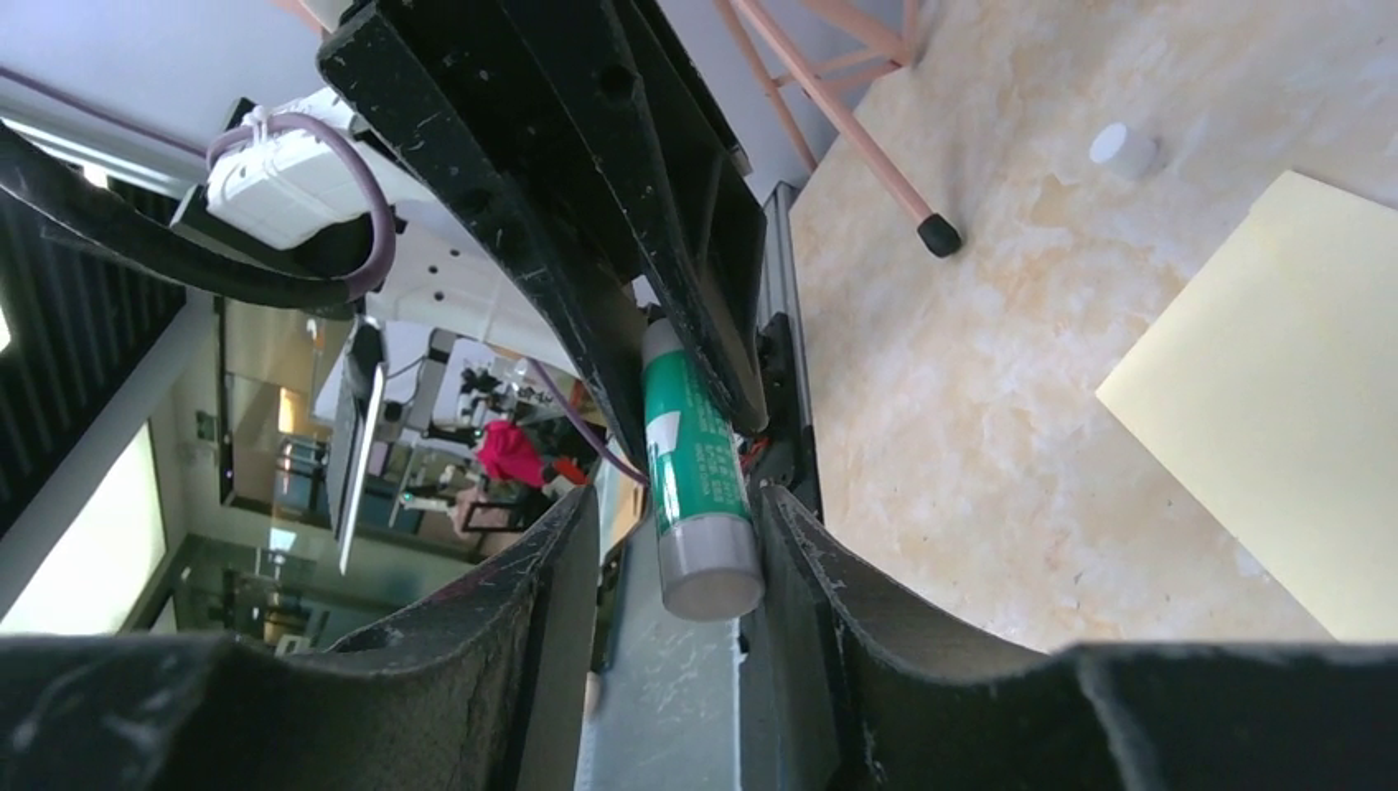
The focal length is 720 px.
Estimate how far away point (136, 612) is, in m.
4.371
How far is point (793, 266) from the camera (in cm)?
70.9
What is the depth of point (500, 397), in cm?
326.3
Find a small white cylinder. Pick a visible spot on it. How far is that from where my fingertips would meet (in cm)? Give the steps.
Where the fingertips would meet: at (680, 498), depth ≈ 14.9 cm
Small white cylinder: at (1123, 149), depth ≈ 32.7 cm
Forward = object depth - fingertip depth = 32.7 - 14.9 = 17.8 cm
Right of the fingertips ≈ 20.0 cm
Down from the fingertips ≈ -13.7 cm
Distance = √(forward² + right² + down²) = √(17.8² + 20.0² + (-13.7)²) = 30.1 cm
